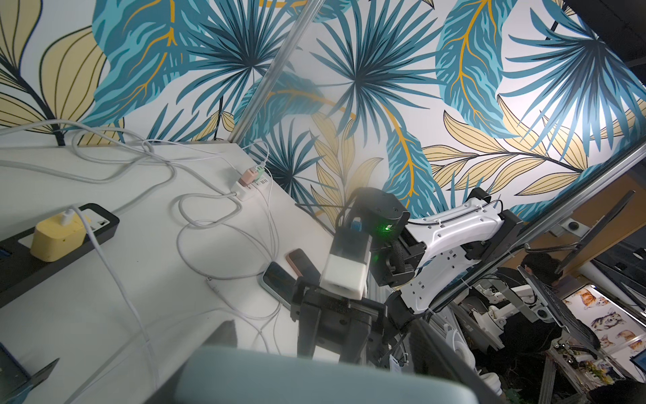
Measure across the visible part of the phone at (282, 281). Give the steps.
Physical size ≈ 6.7 cm
Edges: (271, 295), (289, 274)
Size in the image = √((289 - 271)² + (295 - 274)²) = 28 px
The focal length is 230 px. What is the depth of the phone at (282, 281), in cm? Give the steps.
Distance from the camera = focal length × physical size / size in the image = 230 × 6.7 / 28 = 55.0 cm
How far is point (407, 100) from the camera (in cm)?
76.4
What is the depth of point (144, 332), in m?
0.300
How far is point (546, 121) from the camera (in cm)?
69.0
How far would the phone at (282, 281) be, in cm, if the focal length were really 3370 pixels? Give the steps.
Distance from the camera = focal length × physical size / size in the image = 3370 × 6.7 / 28 = 806.4 cm
